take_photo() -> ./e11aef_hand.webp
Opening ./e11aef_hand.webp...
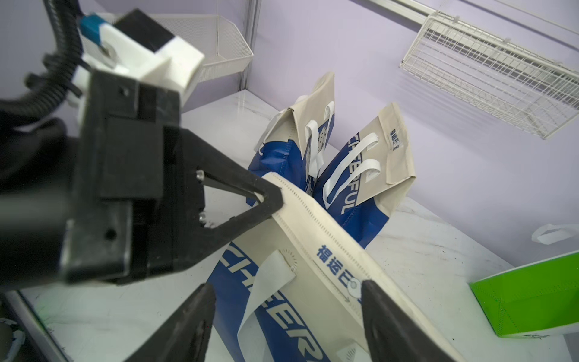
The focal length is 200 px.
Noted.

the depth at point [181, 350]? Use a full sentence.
Point [181, 350] sits 6.9 centimetres from the camera.

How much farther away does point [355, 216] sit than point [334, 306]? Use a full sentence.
Behind point [334, 306], at a greater camera distance, sits point [355, 216], by 17.7 centimetres.

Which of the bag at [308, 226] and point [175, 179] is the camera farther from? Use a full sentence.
Depth comparison of the bag at [308, 226] and point [175, 179]: the farther is the bag at [308, 226].

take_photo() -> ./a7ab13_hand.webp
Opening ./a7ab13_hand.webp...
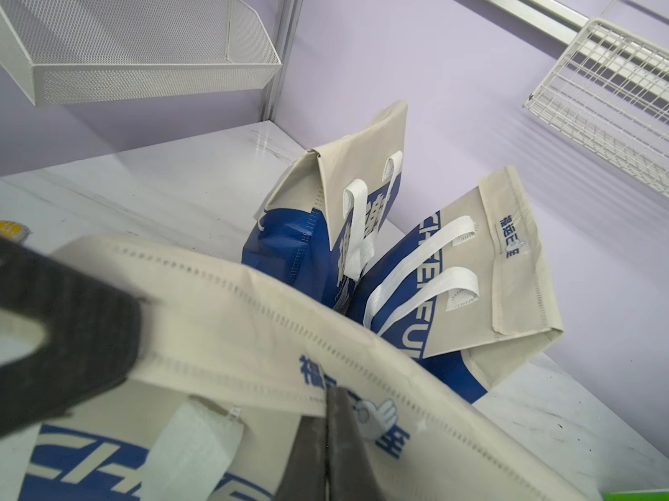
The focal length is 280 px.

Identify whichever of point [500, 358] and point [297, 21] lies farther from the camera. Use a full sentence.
Of point [500, 358] and point [297, 21], the one sitting further away is point [297, 21].

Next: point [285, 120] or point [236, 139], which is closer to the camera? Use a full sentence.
Comparing point [285, 120] and point [236, 139], the smaller distance from the camera belongs to point [236, 139].

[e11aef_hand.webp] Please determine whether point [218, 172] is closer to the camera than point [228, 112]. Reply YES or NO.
YES

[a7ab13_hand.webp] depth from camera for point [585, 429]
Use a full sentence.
Looking through the camera, point [585, 429] is about 48.2 centimetres away.

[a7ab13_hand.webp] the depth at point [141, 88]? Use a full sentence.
From the lens, point [141, 88] is about 33.1 centimetres away.

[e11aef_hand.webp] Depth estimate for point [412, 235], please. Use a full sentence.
The distance between the lens and point [412, 235] is 54.9 centimetres.

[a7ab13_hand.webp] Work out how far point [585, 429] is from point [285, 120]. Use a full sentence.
In the real scene, point [585, 429] and point [285, 120] are separated by 83.1 centimetres, point to point.

